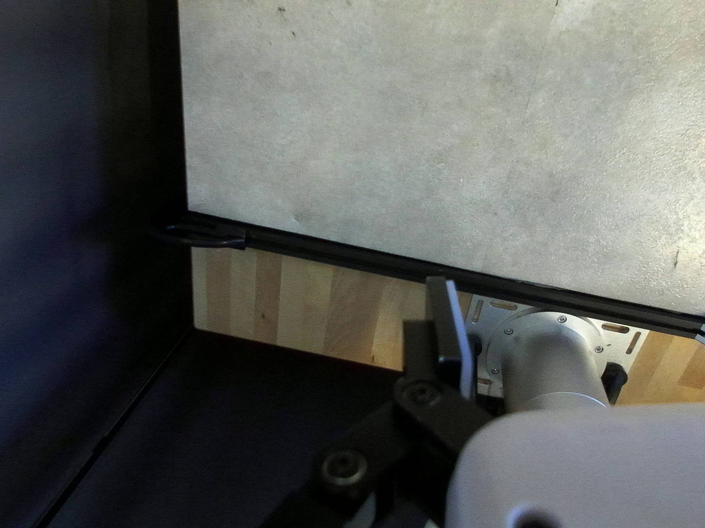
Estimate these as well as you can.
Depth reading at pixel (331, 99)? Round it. 46cm
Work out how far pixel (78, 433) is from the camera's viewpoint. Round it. 75cm
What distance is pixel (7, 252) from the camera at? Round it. 52cm
